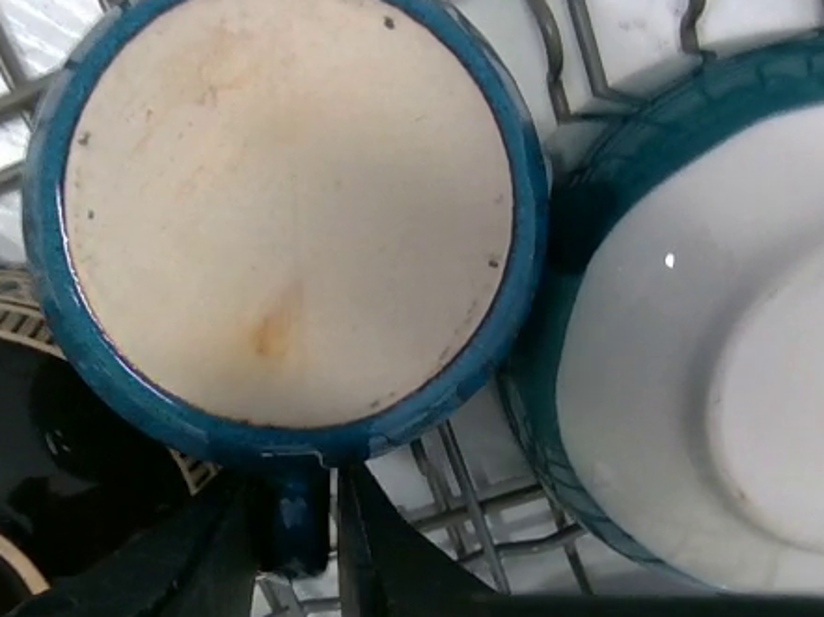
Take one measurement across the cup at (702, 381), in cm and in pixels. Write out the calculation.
Physical size: about 9.4 cm
Edges: (702, 56), (702, 582)
Size in pixels = 582 - 56 = 526 px
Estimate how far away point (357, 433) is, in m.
0.111
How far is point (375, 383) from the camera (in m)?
0.109
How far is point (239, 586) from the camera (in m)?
0.132
